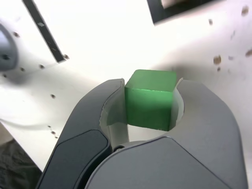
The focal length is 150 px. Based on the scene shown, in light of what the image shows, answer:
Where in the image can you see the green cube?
[150, 98]

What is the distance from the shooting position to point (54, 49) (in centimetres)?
28.1

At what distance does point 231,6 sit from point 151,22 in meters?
0.102

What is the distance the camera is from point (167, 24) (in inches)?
8.66

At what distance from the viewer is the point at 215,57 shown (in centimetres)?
22.6

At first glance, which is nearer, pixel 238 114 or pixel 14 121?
pixel 238 114

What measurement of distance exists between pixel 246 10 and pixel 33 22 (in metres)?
0.320

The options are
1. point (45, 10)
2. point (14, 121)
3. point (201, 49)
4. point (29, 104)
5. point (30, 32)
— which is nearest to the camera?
point (201, 49)

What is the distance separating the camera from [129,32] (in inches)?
9.33

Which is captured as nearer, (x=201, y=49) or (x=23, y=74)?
(x=201, y=49)

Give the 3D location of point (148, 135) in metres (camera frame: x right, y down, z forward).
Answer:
(0.051, 0.088, 0.329)

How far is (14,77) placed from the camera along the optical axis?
13.21 inches

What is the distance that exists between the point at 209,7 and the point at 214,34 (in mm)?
35

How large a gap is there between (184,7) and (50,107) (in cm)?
32.8

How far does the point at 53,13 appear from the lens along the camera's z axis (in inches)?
9.83

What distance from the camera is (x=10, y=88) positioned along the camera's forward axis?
0.356m

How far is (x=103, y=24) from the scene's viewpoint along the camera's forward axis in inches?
9.43

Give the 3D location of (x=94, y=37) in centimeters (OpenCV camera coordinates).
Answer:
(-5.0, -9.5, 25.3)
